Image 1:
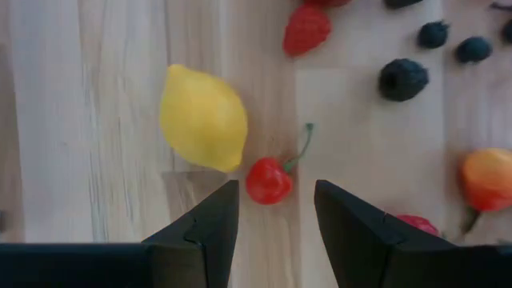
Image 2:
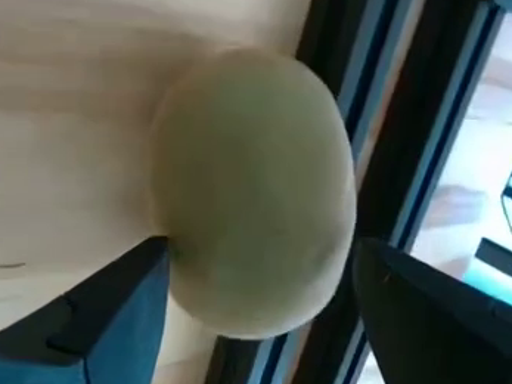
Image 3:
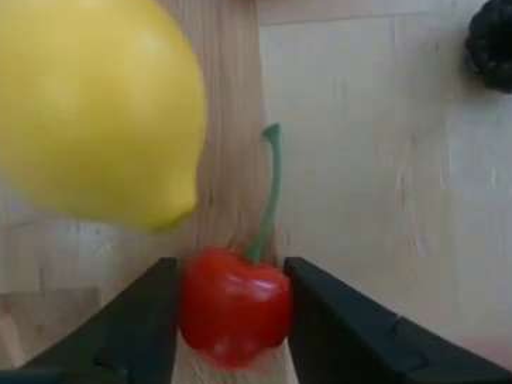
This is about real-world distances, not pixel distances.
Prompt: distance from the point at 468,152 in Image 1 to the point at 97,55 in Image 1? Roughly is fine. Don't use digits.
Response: nine inches

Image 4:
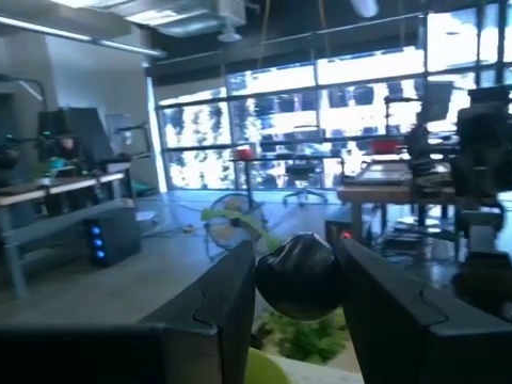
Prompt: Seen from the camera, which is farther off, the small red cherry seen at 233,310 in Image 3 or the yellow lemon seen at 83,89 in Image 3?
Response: the small red cherry

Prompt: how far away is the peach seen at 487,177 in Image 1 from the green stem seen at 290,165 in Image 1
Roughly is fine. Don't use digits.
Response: four inches

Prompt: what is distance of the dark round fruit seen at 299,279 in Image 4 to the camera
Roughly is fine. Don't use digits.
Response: four inches

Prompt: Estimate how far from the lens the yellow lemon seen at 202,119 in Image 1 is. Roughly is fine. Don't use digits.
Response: five inches

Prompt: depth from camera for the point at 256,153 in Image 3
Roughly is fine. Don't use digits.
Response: four inches

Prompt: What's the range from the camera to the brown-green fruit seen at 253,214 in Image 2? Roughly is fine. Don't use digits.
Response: four inches

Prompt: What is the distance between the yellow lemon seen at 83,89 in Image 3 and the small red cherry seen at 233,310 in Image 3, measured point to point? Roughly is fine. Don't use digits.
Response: two inches

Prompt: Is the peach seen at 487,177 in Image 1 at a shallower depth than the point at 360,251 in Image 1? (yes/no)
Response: no

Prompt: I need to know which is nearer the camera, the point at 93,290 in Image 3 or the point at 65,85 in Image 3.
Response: the point at 65,85 in Image 3

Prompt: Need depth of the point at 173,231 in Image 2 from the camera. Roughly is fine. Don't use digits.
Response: four inches

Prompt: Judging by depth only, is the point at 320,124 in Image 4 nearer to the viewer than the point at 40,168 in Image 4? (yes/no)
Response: no

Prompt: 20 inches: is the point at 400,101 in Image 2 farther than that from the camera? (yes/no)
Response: no

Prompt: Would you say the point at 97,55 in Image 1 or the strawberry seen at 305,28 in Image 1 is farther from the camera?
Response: the point at 97,55 in Image 1

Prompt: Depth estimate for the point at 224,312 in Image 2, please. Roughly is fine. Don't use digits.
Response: four inches

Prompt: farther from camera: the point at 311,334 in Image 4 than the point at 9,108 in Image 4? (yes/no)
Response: no

